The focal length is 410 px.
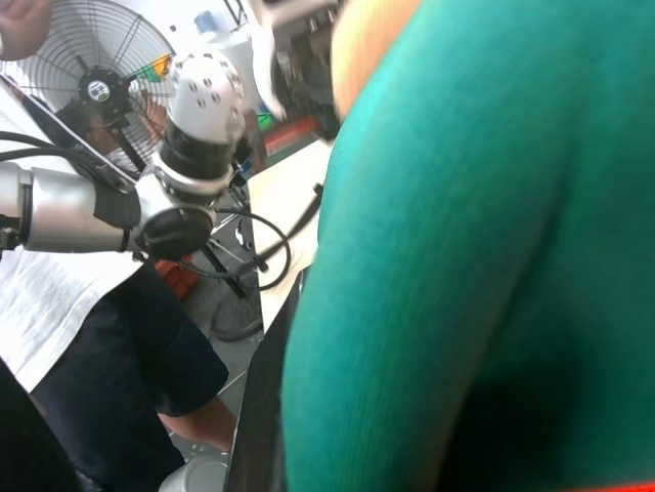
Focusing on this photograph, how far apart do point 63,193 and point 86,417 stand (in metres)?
0.466

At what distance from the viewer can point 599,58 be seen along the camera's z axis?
0.057m

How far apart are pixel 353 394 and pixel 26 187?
1.055 ft

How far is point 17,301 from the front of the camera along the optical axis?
59.1cm

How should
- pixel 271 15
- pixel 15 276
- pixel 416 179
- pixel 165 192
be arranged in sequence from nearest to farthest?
pixel 416 179 < pixel 271 15 < pixel 165 192 < pixel 15 276

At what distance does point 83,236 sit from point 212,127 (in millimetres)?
135

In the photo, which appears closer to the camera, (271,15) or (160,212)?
(271,15)

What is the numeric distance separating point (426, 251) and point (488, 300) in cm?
1.3

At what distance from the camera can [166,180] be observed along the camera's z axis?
0.314 meters

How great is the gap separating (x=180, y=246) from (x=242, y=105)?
0.134 m

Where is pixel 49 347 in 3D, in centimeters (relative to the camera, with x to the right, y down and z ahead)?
(-41.2, 15.4, 60.3)

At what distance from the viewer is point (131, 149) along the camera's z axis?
1071mm

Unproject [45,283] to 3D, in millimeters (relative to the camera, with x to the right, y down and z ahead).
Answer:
(-421, 57, 607)

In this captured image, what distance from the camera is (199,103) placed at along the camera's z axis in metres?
0.268

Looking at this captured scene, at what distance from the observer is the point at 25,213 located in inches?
11.11

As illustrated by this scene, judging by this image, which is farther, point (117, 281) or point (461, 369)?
point (117, 281)

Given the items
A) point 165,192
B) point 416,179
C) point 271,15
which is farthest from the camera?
point 165,192

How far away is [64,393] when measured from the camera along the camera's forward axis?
602mm

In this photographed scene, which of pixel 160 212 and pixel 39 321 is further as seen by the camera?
pixel 39 321

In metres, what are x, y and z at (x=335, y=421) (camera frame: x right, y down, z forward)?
(0.002, 0.024, 0.056)

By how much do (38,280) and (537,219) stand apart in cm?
71.4

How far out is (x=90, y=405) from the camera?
0.618 metres

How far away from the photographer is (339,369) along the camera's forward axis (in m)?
0.057
